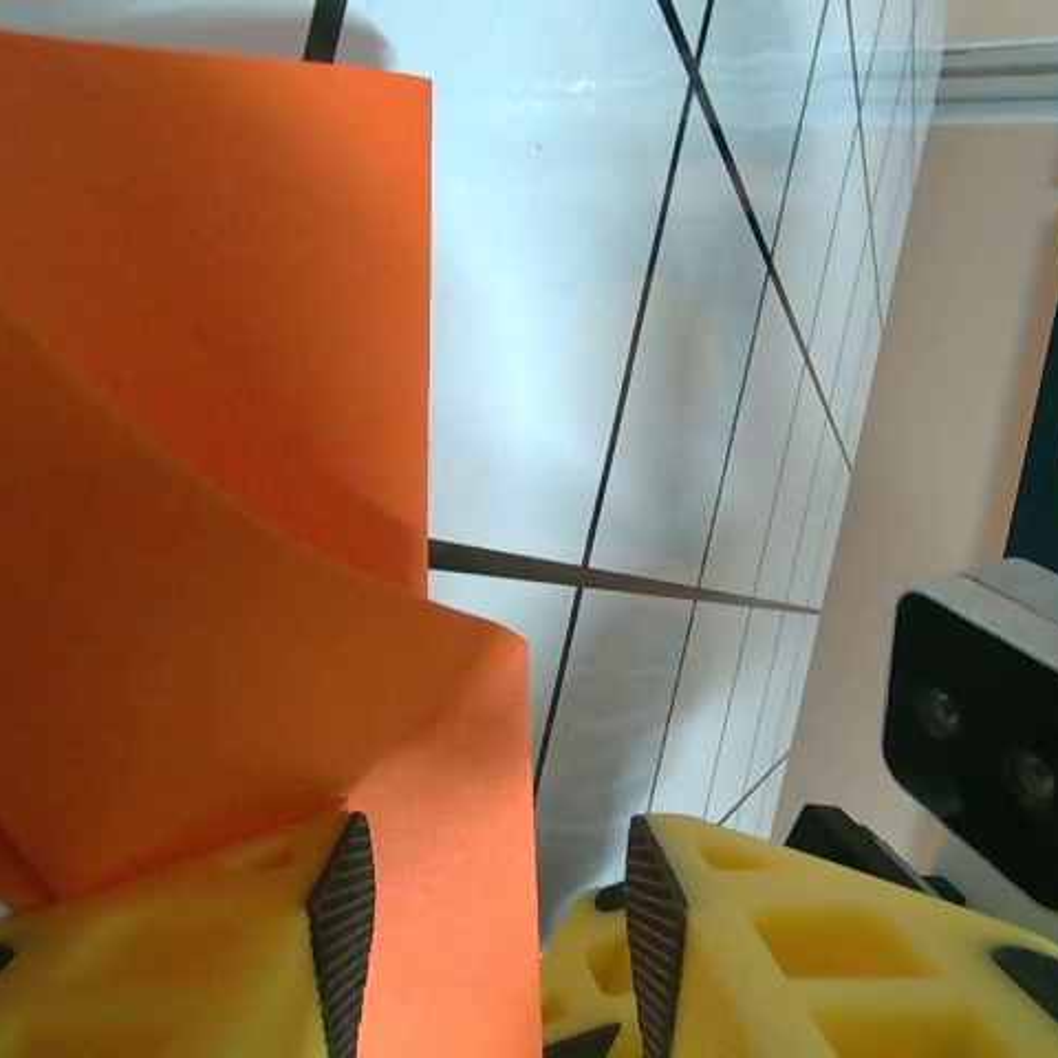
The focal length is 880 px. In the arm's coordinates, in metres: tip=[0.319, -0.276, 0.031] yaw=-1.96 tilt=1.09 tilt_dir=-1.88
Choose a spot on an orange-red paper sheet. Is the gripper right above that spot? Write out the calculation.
Orange-red paper sheet: at (109, 287)
Going straight down, the gripper lands at: (410, 818)
Gap right in the picture ≈ -0.020 m
Gap up in the picture ≈ 0.060 m
Picture right, in the arm's axes = (cos(yaw), sin(yaw)) = (cos(-1.96), sin(-1.96)) = (-0.379, -0.925)
Picture up, in the arm's axes = (-sin(yaw), cos(yaw)) = (0.925, -0.379)
Move = gap right * picture right + gap up * picture up = -0.020 * (-0.379, -0.925) + 0.060 * (0.925, -0.379) = (0.063, -0.004) m
Goal = tip + move = (0.319, -0.276) + (0.063, -0.004) = (0.382, -0.280) m
Length of the move = sqrt(0.063^2 + (-0.004)^2) = 0.063 m
Lined up (within 0.02 m)? 0.063 >= 0.02, so no
